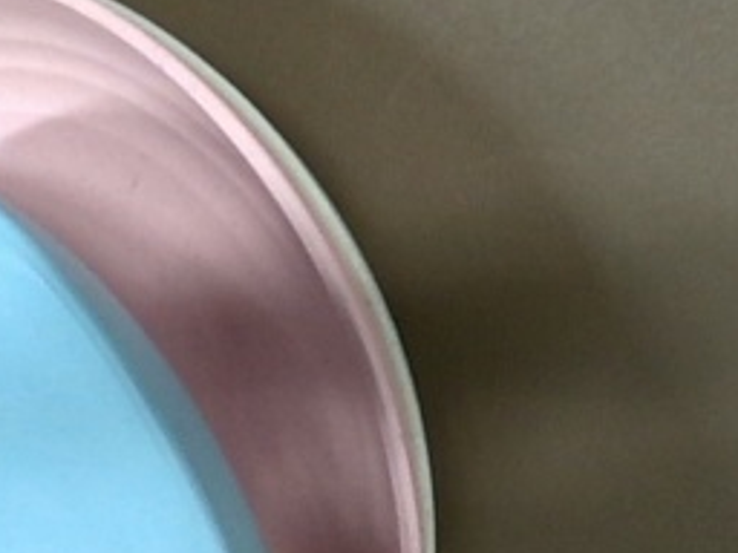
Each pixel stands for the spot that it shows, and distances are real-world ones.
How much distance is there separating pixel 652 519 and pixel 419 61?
8.8 centimetres

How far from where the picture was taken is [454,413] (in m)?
0.201

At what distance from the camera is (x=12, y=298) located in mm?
189

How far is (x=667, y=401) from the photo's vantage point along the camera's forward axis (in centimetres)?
18.4

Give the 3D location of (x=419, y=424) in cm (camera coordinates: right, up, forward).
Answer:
(0.9, -2.7, 19.7)

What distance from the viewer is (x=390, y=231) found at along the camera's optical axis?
202 millimetres

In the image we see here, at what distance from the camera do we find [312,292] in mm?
195

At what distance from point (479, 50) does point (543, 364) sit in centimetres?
5.4

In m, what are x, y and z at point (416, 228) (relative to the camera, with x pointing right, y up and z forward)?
(0.008, 0.008, 0.200)

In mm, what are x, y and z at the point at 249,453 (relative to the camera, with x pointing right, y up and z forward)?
(-22, -33, 204)

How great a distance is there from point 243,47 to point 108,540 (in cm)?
9.3

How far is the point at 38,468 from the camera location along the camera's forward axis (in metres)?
0.192

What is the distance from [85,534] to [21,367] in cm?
3.1

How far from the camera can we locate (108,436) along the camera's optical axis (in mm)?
185

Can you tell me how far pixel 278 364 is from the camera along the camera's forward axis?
0.659 ft

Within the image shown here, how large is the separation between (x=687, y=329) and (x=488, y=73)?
2.13 inches

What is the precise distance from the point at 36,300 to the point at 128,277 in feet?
0.092

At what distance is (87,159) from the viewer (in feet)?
0.684
